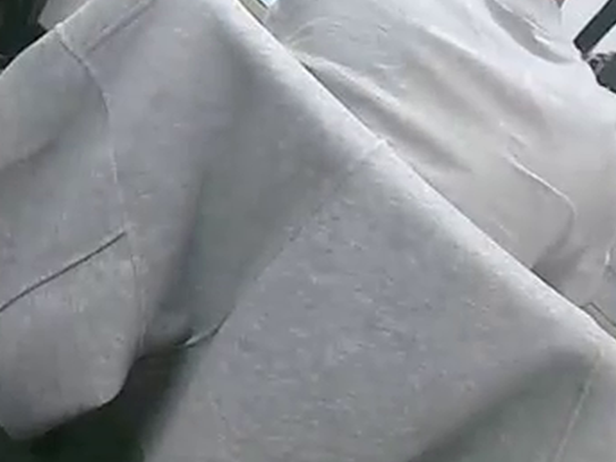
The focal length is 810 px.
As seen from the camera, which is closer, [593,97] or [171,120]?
[171,120]

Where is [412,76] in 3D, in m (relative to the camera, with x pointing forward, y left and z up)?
(0.697, -0.089, 0.130)

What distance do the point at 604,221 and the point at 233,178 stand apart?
0.444 metres

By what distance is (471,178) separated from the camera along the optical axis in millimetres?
702

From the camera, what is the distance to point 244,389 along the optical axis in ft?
1.731

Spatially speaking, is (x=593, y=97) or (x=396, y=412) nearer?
(x=396, y=412)

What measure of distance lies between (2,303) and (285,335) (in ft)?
0.678

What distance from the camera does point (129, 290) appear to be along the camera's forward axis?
0.556 m

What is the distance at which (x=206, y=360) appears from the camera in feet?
1.791

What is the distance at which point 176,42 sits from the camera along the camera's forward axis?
50.9cm

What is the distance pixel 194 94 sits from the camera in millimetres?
513

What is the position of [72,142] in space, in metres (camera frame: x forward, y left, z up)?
(0.546, 0.155, 0.058)

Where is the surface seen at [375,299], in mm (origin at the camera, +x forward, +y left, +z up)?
(495, -41, -42)

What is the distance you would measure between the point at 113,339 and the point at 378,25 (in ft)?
1.122

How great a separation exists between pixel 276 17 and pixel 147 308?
329mm

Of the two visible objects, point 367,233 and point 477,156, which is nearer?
point 367,233

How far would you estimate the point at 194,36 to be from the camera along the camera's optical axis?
504mm

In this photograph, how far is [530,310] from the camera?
0.483m

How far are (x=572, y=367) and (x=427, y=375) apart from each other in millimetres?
89

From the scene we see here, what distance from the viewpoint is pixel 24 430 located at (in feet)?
1.897

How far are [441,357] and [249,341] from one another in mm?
124
